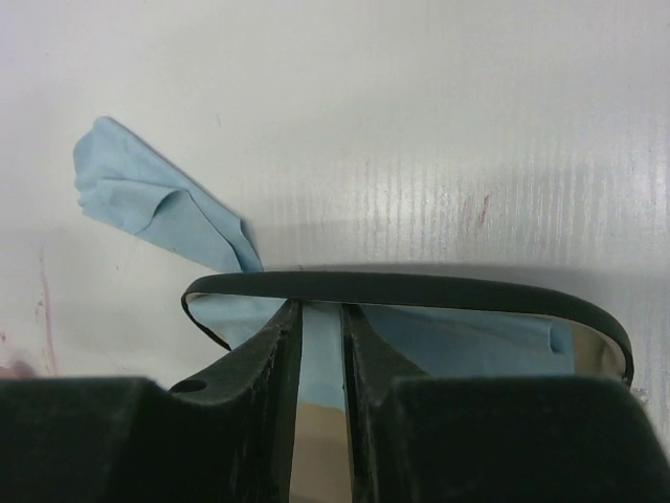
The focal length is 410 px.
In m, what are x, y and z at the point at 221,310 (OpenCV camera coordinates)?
(-0.052, 0.025, 0.182)

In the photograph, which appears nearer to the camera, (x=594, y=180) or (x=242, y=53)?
(x=594, y=180)

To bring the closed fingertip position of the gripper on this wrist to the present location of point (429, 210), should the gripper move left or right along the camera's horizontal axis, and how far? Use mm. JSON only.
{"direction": "right", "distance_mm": 42}

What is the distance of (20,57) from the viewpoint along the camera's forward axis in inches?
11.85

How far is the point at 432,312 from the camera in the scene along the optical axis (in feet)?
0.494

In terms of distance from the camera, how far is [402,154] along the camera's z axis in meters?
0.164

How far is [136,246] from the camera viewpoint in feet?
0.825

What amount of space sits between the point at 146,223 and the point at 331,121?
131mm

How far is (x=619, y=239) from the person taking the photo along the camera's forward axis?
13.1cm

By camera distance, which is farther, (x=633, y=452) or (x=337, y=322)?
(x=337, y=322)

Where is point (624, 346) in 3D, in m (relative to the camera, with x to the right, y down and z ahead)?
(0.086, 0.028, 0.123)

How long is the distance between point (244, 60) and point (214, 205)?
0.073 meters

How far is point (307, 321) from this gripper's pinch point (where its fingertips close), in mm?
22

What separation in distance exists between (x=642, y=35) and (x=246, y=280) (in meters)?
0.157

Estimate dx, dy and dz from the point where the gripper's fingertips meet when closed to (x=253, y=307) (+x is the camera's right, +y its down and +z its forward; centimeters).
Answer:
(-3.0, 0.3, 2.5)

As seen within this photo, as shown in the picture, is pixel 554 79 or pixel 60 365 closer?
pixel 554 79

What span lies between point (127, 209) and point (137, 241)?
0.067 ft

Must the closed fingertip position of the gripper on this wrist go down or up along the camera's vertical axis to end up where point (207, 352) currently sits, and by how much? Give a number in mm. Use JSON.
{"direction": "down", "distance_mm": 35}

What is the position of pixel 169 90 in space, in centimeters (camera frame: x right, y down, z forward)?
(-9.4, -9.0, 22.6)

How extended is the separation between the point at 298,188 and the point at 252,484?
138mm

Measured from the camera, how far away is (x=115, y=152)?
0.811ft

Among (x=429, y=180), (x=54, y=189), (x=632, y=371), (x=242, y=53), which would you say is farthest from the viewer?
(x=54, y=189)

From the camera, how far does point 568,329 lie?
0.433 ft

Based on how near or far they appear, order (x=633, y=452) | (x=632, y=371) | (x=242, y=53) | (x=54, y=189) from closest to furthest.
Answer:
(x=633, y=452), (x=632, y=371), (x=242, y=53), (x=54, y=189)

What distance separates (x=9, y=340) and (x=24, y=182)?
138 millimetres

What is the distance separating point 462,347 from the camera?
0.503 feet

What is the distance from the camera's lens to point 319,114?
0.593ft
